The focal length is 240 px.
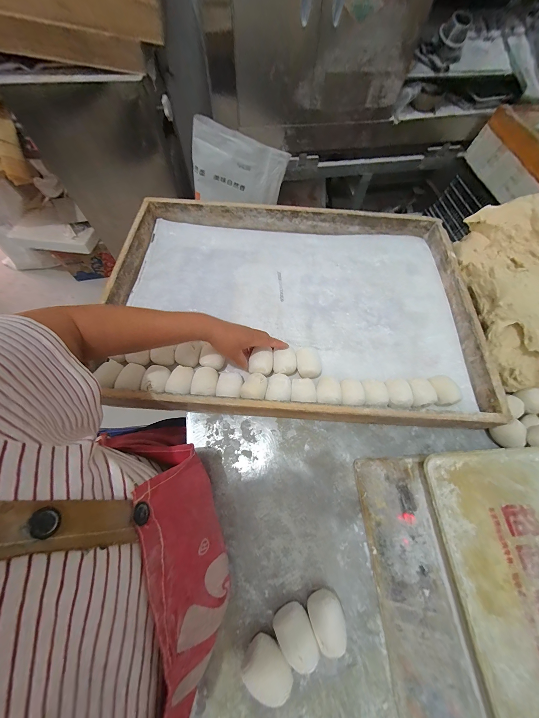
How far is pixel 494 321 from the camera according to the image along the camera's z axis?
1.651 feet

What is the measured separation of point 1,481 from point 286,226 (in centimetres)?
74.2

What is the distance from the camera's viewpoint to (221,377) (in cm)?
47.4

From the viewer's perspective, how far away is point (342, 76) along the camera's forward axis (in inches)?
39.93

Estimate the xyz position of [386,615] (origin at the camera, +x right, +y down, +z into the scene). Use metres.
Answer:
(0.175, 0.384, 0.362)

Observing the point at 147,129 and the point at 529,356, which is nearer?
the point at 529,356

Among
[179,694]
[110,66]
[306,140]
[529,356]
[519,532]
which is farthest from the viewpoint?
[306,140]

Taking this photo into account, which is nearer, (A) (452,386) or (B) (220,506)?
(B) (220,506)

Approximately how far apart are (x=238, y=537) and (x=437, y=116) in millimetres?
1948

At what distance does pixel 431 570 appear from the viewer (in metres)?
0.342

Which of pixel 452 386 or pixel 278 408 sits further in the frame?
pixel 452 386

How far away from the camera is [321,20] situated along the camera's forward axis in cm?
87.6

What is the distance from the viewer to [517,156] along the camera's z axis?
3.671ft

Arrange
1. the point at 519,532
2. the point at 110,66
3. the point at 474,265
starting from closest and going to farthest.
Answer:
the point at 519,532, the point at 474,265, the point at 110,66

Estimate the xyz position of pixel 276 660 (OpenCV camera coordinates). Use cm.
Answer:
(1.0, 40.6, 32.5)

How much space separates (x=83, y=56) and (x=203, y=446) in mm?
1267

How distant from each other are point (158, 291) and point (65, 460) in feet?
1.576

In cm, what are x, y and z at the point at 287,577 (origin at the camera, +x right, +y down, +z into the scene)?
(2.9, 34.9, 38.6)

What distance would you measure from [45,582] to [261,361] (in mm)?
376

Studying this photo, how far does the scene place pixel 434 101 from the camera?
1156 mm

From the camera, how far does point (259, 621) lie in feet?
1.186

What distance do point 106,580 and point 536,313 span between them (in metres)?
0.738

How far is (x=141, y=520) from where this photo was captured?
22.3 cm
